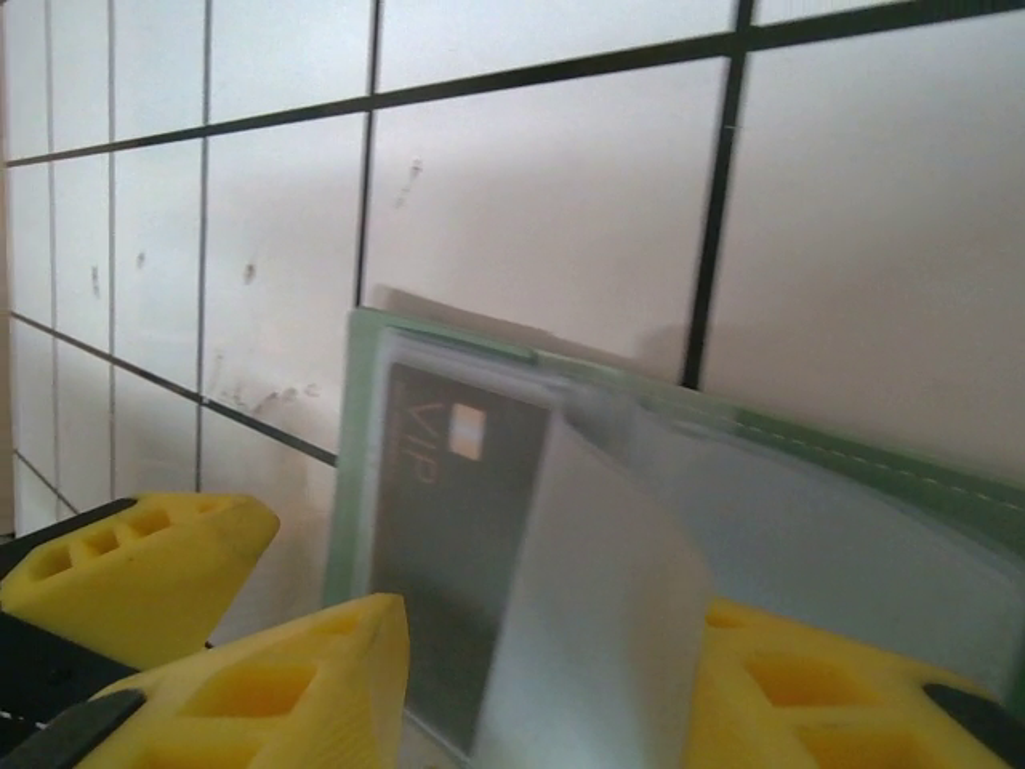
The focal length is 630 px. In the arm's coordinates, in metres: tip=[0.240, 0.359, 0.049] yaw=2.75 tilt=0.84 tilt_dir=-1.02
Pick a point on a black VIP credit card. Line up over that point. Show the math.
Black VIP credit card: at (460, 444)
Going straight down, the gripper lands at: (579, 601)
Error right in the picture ~ -0.040 m
Error up in the picture ~ 0.024 m
Picture right, in the arm's axes = (cos(yaw), sin(yaw)) = (cos(2.75), sin(2.75)) = (-0.924, 0.382)
Picture up, in the arm's axes = (-sin(yaw), cos(yaw)) = (-0.382, -0.924)
Move = error right * picture right + error up * picture up = -0.040 * (-0.924, 0.382) + 0.024 * (-0.382, -0.924) = (0.028, -0.037) m
Target = tip + move = (0.240, 0.359) + (0.028, -0.037) = (0.268, 0.322) m
Distance to move = sqrt(0.028**2 + (-0.037)**2) = 0.046 m
Lined up before moving (within 0.02 m)? 0.046 >= 0.02, so no
